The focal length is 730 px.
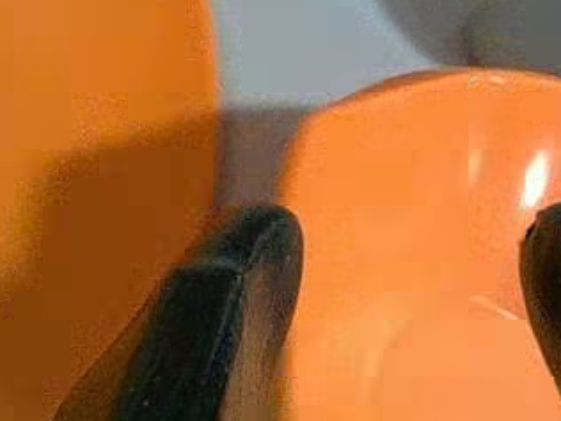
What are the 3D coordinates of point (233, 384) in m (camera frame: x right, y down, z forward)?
(-0.004, 0.016, 0.068)

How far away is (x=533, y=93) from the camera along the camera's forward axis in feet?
0.66

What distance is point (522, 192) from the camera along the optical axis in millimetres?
212

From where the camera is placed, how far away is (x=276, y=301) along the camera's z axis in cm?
9.0

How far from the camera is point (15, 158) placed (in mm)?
151

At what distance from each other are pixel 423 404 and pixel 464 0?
0.591 feet

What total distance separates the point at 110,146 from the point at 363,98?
0.06m

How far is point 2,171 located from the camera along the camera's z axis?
0.487 feet

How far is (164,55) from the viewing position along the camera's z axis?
172 millimetres

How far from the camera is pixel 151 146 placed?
161 millimetres

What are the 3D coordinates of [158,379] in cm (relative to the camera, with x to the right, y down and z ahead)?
(-1.1, 1.5, 6.6)

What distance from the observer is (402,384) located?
6.94 inches

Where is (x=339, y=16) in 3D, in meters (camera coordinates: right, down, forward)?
(0.020, -0.066, 0.244)

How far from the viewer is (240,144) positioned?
0.18 metres
